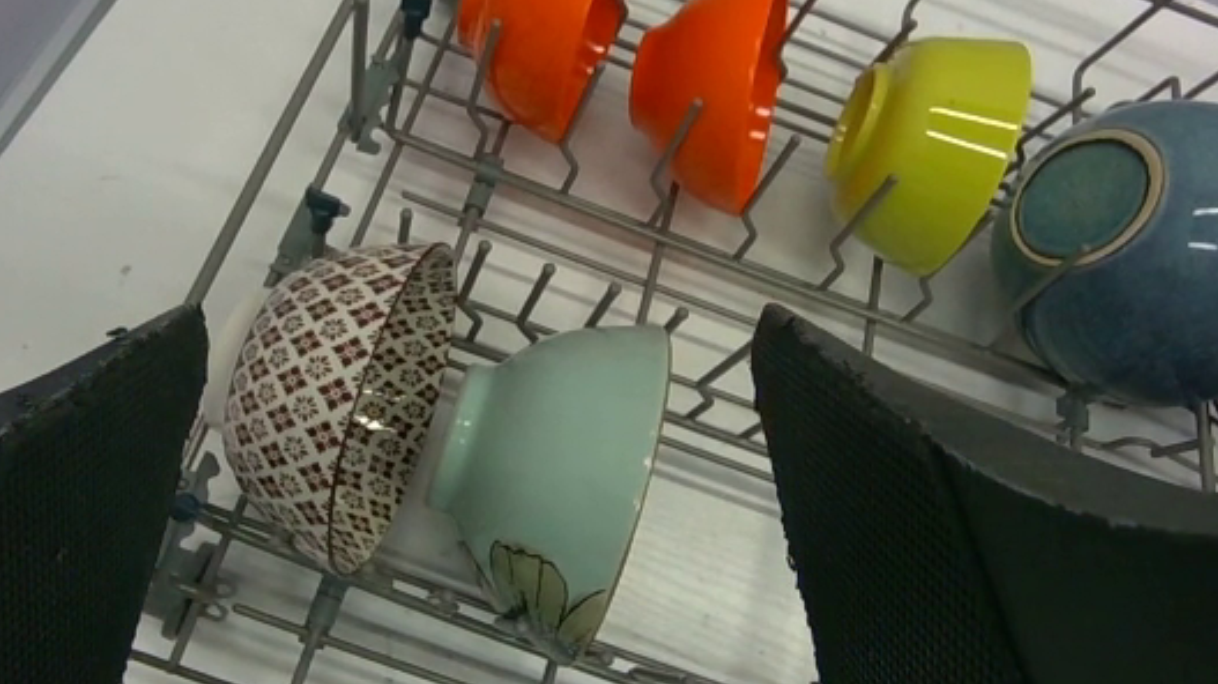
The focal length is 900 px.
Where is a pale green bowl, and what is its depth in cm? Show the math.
Position in the image: (562, 461)
Edge pixels: (501, 602), (587, 328)
Size in pixels = sqrt((587 - 501)^2 + (602 - 328)^2) = 287 px
Real size ≈ 9.3 cm
Depth = focal length * real size / size in pixels = 900 * 9.3 / 287 = 29.2 cm
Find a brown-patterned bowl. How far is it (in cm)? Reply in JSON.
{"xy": [331, 391], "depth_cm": 25.8}
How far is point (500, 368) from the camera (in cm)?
31.6
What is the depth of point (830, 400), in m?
0.112
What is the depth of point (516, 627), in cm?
29.4
